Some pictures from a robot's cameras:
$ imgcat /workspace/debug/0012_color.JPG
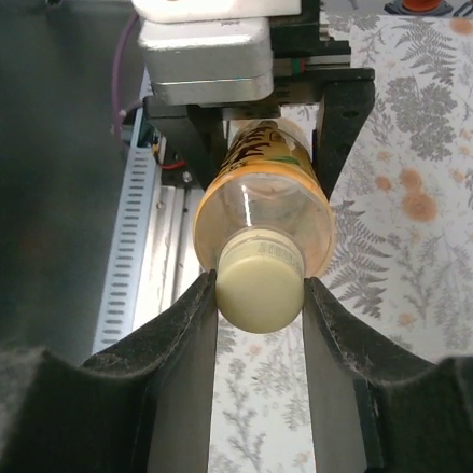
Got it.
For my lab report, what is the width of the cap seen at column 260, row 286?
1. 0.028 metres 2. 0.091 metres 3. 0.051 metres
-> 1.
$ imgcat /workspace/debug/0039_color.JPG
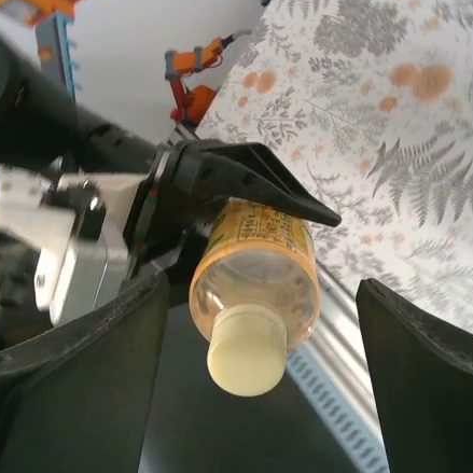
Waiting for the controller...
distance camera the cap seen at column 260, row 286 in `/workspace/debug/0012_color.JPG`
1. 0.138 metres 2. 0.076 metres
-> 1.
